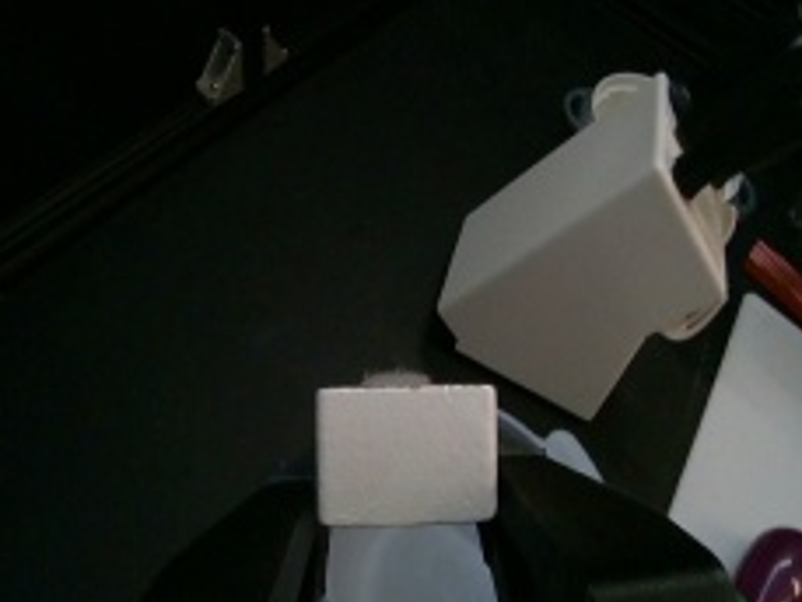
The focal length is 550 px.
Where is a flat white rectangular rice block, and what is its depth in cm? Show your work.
Location: (404, 460)
Edges: (316, 456), (495, 456)
Apparent size = 495 - 316 = 179 px
Physical size: about 3.4 cm
Depth = focal length * physical size / apparent size = 550 * 3.4 / 179 = 10.4 cm
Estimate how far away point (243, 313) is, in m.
0.367
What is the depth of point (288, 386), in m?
0.347
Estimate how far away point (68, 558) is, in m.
0.279
